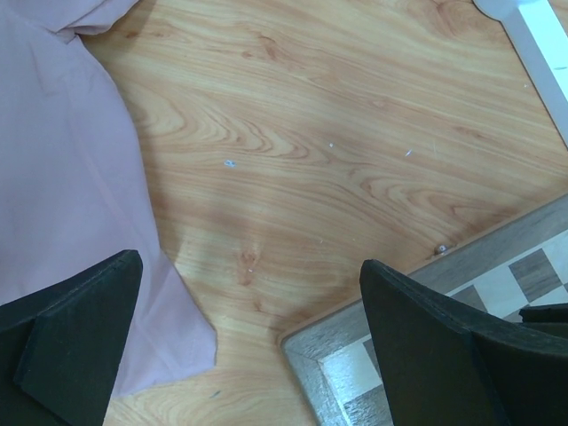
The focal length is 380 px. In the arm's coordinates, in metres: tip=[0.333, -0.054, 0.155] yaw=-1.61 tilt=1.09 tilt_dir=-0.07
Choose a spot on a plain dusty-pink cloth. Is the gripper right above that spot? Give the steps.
Plain dusty-pink cloth: pixel (10, 200)
Going straight down, the gripper lands at: (237, 281)
Offset right in the image ≈ -0.136 m
Offset up in the image ≈ 0.041 m
Image right, in the arm's axes = (cos(yaw), sin(yaw)) = (cos(-1.61), sin(-1.61)) = (-0.039, -0.999)
Image up, in the arm's axes = (-sin(yaw), cos(yaw)) = (0.999, -0.039)
Move = offset right * image right + offset up * image up = -0.136 * (-0.039, -0.999) + 0.041 * (0.999, -0.039) = (0.046, 0.134) m
Goal = tip + move = (0.333, -0.054) + (0.046, 0.134) = (0.379, 0.080) m
Distance to move = sqrt(0.046^2 + 0.134^2) = 0.142 m
Lined up (within 0.02 m)? 0.142 >= 0.02, so no
